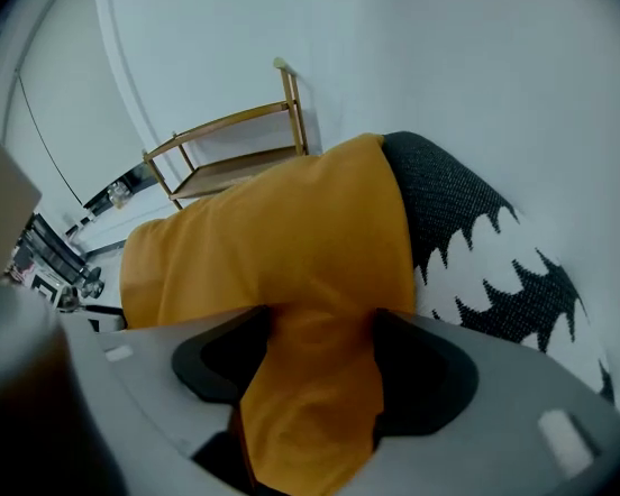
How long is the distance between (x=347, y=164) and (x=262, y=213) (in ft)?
0.249

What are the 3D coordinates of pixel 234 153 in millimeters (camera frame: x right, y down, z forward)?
(-424, -510, 810)

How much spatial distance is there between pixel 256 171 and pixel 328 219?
27.51 inches

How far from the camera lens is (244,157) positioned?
0.813 m

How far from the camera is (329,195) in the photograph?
0.113 m

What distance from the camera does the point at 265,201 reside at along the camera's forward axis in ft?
0.407

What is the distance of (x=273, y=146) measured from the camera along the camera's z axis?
78.7cm

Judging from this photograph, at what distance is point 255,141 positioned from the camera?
30.21 inches

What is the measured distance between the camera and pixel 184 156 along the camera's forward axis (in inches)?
29.61

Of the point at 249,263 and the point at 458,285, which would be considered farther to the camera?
the point at 249,263

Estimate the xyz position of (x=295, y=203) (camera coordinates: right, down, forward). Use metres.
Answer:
(-0.010, -0.031, 0.116)

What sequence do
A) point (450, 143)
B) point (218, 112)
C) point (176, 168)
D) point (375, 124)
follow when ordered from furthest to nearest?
point (176, 168), point (218, 112), point (375, 124), point (450, 143)

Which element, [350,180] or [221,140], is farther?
[221,140]

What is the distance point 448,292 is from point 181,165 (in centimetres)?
125.3

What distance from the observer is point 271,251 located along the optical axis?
0.111m

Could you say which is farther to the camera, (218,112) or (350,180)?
(218,112)

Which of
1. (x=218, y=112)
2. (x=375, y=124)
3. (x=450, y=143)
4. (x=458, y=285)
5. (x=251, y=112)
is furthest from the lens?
(x=218, y=112)

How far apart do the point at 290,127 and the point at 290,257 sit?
2.792ft

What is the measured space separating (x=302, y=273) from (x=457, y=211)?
0.110 meters

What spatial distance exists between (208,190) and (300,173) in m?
0.707

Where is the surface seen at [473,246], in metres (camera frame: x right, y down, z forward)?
(0.096, 0.001, 0.076)

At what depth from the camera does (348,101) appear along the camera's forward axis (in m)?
0.388

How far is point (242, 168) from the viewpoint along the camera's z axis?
0.731 m
